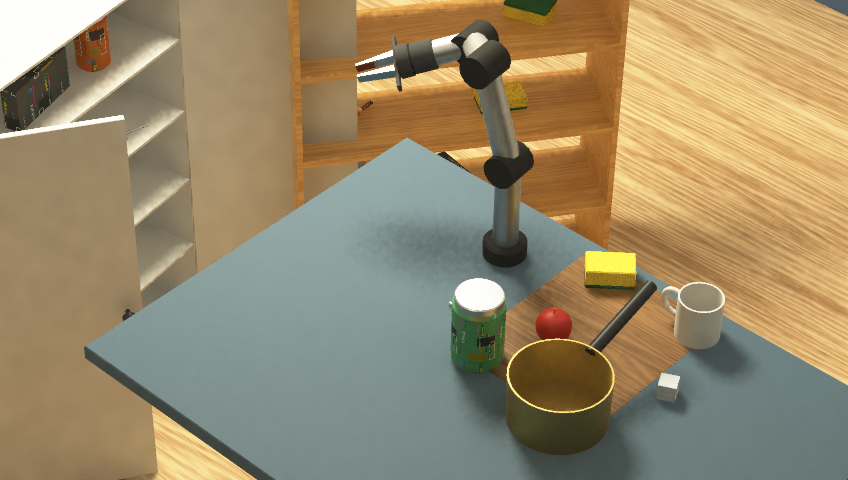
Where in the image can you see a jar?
[478,325]

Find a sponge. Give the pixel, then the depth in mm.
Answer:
[610,270], 3661 mm

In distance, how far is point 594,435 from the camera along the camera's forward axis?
3373 mm

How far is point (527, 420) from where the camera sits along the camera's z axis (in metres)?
3.349

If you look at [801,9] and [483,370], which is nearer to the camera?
[483,370]

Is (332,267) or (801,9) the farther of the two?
(801,9)

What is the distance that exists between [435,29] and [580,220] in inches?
28.65

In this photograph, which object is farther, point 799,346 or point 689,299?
point 799,346

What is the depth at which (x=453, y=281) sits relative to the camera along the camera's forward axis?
3692mm

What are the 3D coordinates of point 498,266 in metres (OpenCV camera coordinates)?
(0.129, 0.046, 3.717)

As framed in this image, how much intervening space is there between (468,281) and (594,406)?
0.313m

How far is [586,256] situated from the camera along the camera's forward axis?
368.9 centimetres

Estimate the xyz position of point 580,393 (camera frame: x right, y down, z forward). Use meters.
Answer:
(0.253, 0.248, 3.476)

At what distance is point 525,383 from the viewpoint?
3.474 metres

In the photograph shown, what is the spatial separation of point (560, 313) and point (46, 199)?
1.019 metres

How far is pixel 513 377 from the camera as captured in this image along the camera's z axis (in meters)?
3.432

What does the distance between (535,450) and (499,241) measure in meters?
0.463

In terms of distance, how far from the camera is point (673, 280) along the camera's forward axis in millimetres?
4957

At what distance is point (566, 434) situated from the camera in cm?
334.4
